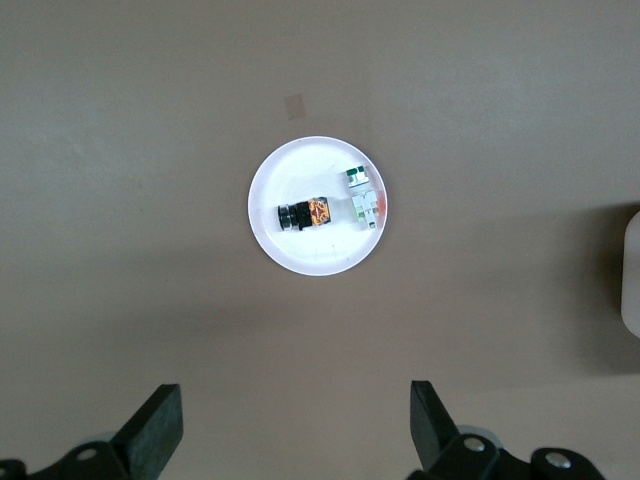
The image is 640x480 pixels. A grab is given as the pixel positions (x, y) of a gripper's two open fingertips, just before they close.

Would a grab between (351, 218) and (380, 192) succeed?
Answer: Yes

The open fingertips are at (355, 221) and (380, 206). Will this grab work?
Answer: Yes

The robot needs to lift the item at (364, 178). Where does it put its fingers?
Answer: [[347, 199], [376, 192]]

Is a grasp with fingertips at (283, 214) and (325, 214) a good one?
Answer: No

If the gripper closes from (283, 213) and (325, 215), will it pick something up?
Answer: No

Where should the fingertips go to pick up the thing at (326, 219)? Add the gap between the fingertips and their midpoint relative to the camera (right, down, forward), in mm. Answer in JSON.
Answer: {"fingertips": [[300, 193], [308, 234]], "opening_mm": 57, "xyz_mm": [-25, -40, 524]}

